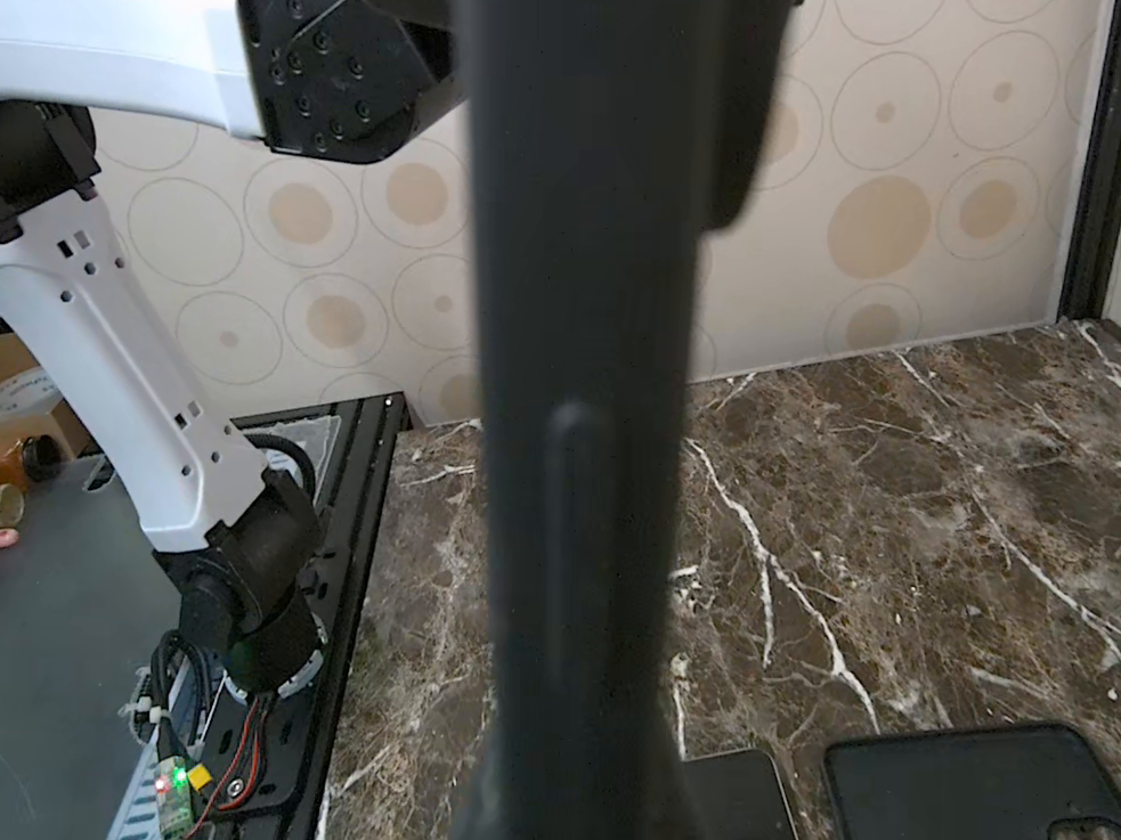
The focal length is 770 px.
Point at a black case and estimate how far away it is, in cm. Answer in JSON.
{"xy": [956, 809], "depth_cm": 41.2}
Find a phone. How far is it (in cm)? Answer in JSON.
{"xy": [734, 785], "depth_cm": 7.7}
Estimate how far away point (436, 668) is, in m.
0.534
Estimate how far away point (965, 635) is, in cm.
50.2
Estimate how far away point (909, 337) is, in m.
0.837
